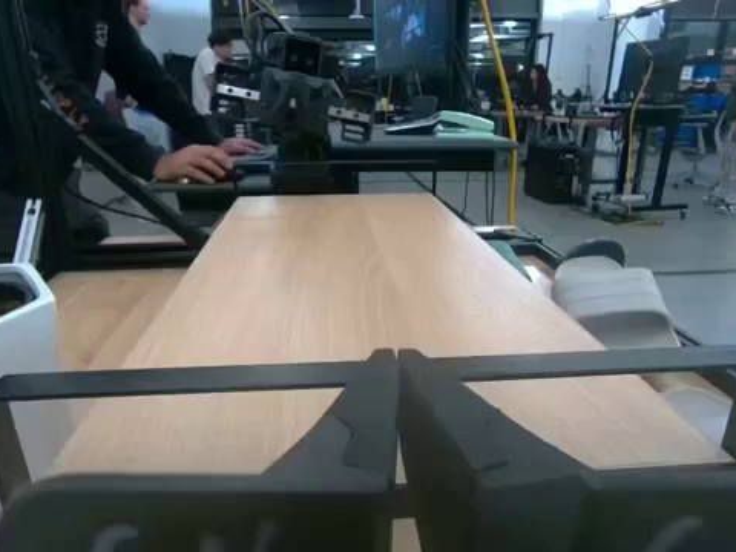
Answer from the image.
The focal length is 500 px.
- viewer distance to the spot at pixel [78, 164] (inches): 27.9
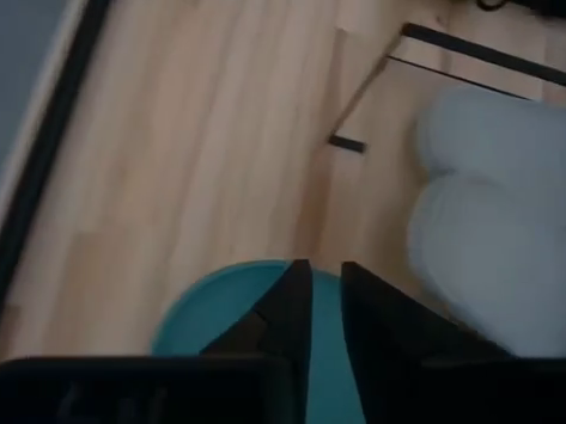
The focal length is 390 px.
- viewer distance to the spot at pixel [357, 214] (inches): 16.2
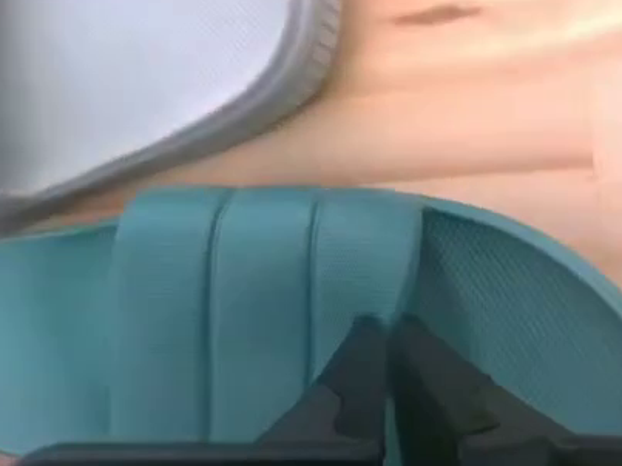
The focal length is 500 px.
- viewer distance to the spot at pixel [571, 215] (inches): 5.3
